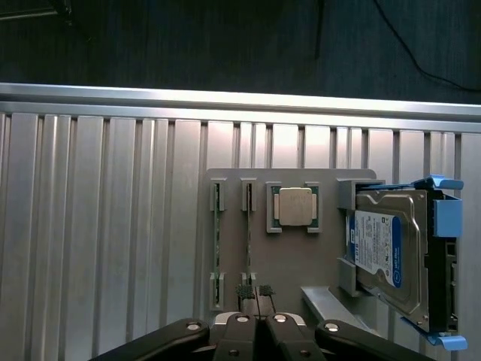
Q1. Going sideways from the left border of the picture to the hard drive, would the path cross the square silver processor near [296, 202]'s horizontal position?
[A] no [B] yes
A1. B

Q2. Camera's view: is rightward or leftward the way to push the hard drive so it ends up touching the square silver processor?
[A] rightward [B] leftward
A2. B

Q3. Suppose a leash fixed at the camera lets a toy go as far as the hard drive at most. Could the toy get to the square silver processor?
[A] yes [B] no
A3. B

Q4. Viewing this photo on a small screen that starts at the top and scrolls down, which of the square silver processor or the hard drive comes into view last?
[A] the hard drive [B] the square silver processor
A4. A

